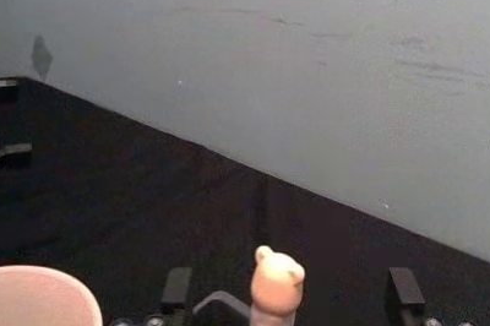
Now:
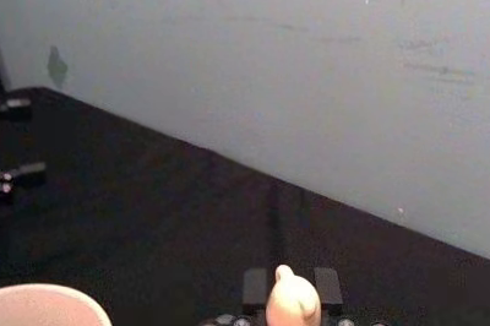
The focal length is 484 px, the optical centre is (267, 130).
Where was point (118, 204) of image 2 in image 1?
[103, 193]
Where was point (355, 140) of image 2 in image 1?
[344, 135]
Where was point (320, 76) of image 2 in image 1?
[311, 71]
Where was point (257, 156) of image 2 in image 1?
[245, 150]
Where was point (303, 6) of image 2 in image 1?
[296, 1]
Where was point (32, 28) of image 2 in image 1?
[17, 17]
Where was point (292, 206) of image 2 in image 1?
[279, 200]
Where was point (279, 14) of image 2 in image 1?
[273, 7]
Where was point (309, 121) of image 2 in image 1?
[298, 116]
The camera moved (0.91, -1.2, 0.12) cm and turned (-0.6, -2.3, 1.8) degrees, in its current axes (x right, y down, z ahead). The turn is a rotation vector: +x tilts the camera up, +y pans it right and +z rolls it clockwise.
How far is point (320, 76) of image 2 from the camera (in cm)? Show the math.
In image 1: (311, 71)
Lens distortion: small
Without the rotation = (311, 71) rotated by (0.6, 2.3, -1.8) degrees = (329, 64)
Parallax in y = 64 − 76 = -12 px
Pixels from centre = 64 − 130 = -66 px
Depth = (focal length × move down − pixels from centre × move ahead) ÷ parallax = (484 × (-1.2) − (-66) × 0.12) ÷ (-12) = (-580.8 − (-7.92)) ÷ (-12) = -572.88 ÷ (-12) = 47.7 cm
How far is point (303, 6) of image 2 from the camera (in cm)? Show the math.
In image 1: (296, 1)
Lens distortion: small
Without the rotation = (296, 1) rotated by (0.6, 2.3, -1.8) degrees = (311, -6)
Parallax in y = -6 − 6 = -12 px
Pixels from centre = -6 − 130 = -136 px
Depth = (focal length × move down − pixels from centre × move ahead) ÷ parallax = (484 × (-1.2) − (-136) × 0.12) ÷ (-12) = (-580.8 − (-16.32)) ÷ (-12) = -564.48 ÷ (-12) = 47.0 cm
